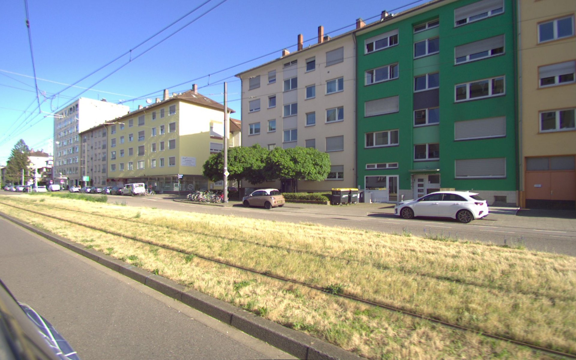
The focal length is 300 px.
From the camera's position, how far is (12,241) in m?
7.80

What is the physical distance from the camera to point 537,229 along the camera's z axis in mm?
11633

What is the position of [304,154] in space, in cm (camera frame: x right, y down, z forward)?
(182, -206, 2600)

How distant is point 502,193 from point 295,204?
14.8 meters

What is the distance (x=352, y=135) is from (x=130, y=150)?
49.4 meters

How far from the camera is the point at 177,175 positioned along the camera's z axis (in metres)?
46.0

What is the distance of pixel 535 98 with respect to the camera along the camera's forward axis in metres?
19.5

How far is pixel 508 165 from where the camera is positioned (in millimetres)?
20421

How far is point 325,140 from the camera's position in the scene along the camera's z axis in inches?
1185

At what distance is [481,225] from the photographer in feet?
42.0

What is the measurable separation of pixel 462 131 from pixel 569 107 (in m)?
5.85

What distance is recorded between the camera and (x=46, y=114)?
1803 cm

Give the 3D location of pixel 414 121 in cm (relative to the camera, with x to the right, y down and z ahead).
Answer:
(1098, -470, 2507)

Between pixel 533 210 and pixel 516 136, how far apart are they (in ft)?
16.4

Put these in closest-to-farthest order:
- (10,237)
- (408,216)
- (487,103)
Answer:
1. (10,237)
2. (408,216)
3. (487,103)

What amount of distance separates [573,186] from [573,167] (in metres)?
1.10

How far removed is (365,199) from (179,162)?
3266 centimetres

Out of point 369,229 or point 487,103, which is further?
point 487,103

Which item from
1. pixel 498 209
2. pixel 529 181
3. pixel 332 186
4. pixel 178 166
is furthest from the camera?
pixel 178 166

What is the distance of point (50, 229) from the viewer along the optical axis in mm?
9028

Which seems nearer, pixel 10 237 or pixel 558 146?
pixel 10 237

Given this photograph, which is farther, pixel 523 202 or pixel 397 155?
pixel 397 155

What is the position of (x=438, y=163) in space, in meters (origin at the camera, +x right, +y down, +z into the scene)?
(12.28, -1.21, 23.67)
